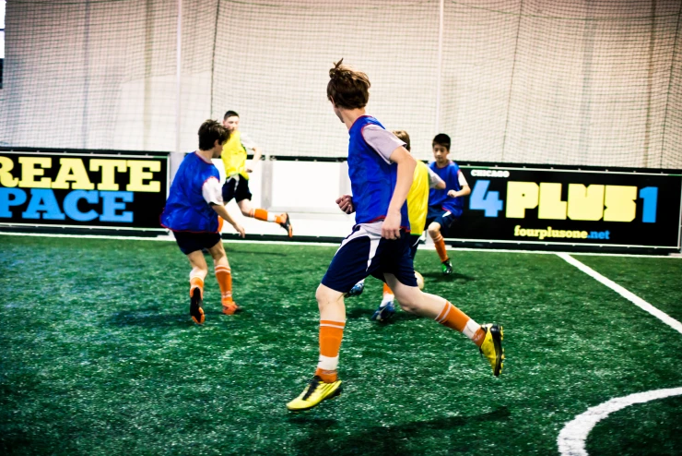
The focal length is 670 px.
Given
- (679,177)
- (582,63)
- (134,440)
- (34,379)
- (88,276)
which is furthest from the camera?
(582,63)

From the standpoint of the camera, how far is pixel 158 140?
13.0 metres

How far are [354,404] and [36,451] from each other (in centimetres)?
144

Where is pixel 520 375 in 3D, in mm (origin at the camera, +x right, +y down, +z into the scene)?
(1030, 845, 3816)

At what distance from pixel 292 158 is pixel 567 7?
632 cm

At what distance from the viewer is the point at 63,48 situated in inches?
517

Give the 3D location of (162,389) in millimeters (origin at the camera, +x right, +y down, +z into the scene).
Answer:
(-931, 840, 3471)

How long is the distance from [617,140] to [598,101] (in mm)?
816

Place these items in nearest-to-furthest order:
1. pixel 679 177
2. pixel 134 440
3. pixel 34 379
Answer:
1. pixel 134 440
2. pixel 34 379
3. pixel 679 177

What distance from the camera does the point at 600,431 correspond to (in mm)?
2956

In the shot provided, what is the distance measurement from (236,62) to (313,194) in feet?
13.1

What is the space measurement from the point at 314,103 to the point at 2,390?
9.89 m

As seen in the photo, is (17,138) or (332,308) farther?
(17,138)

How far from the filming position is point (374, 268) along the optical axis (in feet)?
10.8

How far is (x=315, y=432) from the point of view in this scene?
2.94 meters

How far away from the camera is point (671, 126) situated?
1176 cm

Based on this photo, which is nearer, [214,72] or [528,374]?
[528,374]

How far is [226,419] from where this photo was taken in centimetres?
306

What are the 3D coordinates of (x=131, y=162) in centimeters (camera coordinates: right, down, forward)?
(-303, -95, 963)

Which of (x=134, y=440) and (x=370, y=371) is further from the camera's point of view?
(x=370, y=371)

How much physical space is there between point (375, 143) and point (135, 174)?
7.20 meters

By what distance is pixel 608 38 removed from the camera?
40.1 feet

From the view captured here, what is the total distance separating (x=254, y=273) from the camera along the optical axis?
706 cm
